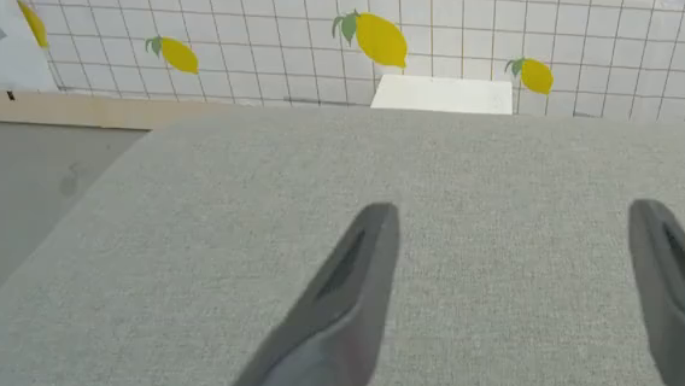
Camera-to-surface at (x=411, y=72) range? 930 mm
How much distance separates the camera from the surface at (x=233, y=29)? 954 mm
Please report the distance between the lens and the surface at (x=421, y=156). 409 mm
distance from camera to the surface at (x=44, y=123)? 1149 mm
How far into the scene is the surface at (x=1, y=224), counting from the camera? 977 mm
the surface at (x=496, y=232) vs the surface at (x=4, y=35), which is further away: the surface at (x=4, y=35)
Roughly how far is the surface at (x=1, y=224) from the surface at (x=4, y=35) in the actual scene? 303 mm
